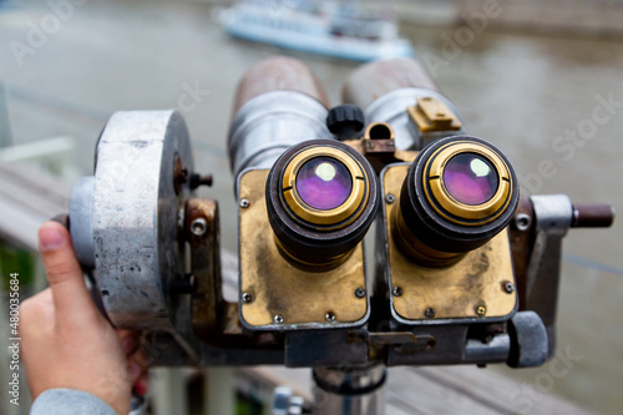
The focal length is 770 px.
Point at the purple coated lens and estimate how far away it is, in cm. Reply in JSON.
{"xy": [324, 183], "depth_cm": 33.7}
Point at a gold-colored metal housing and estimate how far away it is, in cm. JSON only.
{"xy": [446, 281], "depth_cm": 37.6}
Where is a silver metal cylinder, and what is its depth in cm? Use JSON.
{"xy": [275, 112], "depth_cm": 44.7}
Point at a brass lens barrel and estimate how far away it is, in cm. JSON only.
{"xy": [454, 200], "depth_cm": 33.5}
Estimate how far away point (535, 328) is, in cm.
40.6
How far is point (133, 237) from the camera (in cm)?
36.6
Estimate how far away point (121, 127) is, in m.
0.397
